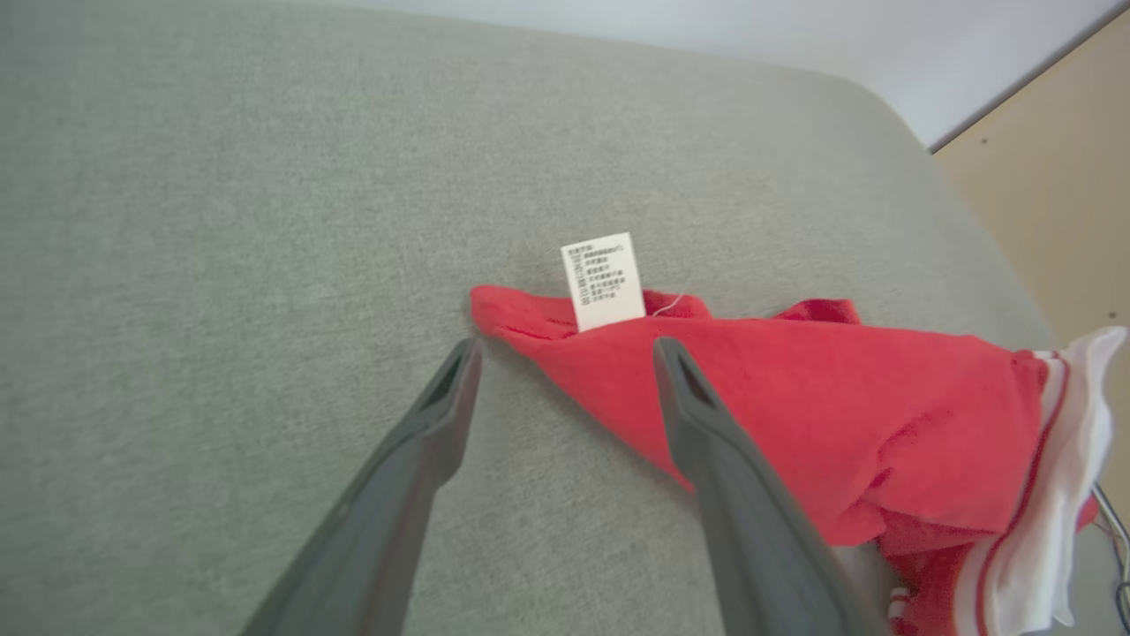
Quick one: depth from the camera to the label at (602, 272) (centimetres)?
14.8 centimetres or so.
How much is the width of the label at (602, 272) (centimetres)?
2.4 centimetres wide.
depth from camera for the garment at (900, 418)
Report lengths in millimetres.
142 millimetres.
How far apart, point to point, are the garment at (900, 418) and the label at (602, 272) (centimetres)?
Somewhere around 11.3 centimetres.
